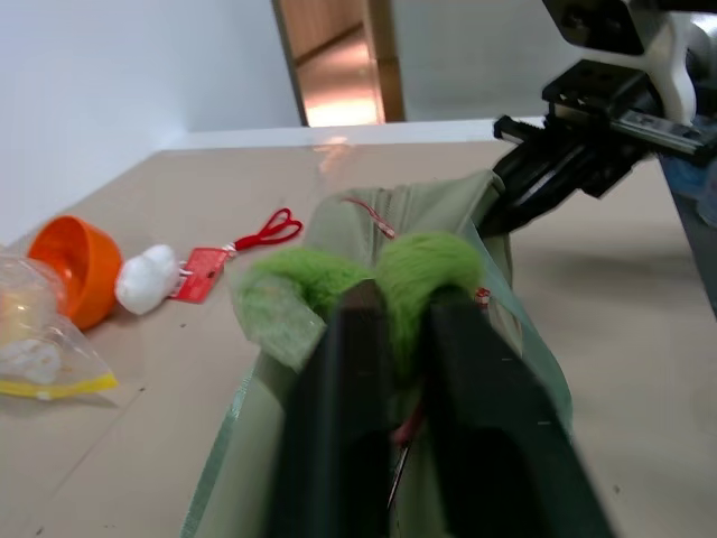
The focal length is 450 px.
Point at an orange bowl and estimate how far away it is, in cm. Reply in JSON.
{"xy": [83, 254], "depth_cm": 39.5}
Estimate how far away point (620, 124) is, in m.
0.20
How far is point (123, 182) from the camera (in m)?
0.71
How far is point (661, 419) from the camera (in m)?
0.24
